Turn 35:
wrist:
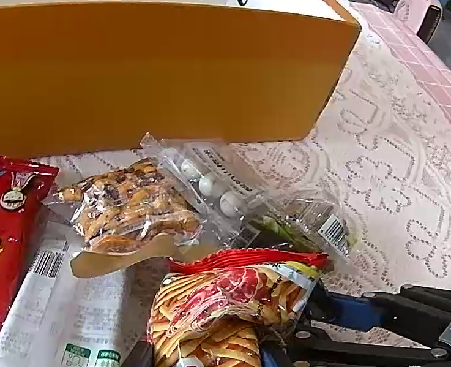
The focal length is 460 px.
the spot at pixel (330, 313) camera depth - 10 inches
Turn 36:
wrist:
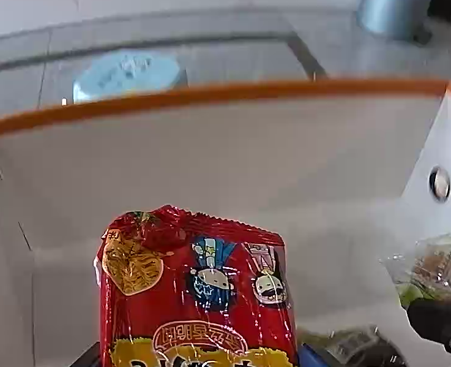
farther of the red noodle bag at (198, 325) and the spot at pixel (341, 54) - The spot at pixel (341, 54)
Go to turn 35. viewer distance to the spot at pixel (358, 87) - 19 inches
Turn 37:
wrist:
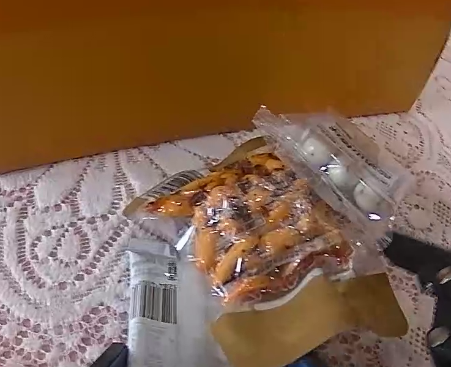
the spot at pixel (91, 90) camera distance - 8 inches
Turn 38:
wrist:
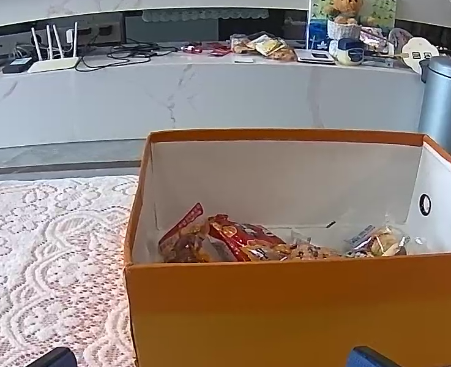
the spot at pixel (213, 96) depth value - 69 inches
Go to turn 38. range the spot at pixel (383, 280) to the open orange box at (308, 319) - 2 inches
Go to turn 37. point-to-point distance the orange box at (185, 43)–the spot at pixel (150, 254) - 4 inches
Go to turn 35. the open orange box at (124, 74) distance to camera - 11 inches
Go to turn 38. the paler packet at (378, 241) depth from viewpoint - 16 inches
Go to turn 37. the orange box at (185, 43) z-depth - 8 inches
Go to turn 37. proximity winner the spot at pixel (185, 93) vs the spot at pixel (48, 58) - The spot at pixel (48, 58)
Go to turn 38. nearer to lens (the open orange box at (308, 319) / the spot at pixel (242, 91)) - The open orange box at (308, 319)
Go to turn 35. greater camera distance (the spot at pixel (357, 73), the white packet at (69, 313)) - The spot at pixel (357, 73)
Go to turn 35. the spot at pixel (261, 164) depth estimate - 14 inches
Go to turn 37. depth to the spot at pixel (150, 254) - 8 inches
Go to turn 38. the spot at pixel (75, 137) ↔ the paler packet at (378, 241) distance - 62 inches
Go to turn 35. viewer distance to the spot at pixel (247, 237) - 10 inches
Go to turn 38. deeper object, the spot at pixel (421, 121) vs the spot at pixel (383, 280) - The spot at pixel (421, 121)
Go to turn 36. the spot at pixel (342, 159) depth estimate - 12 inches
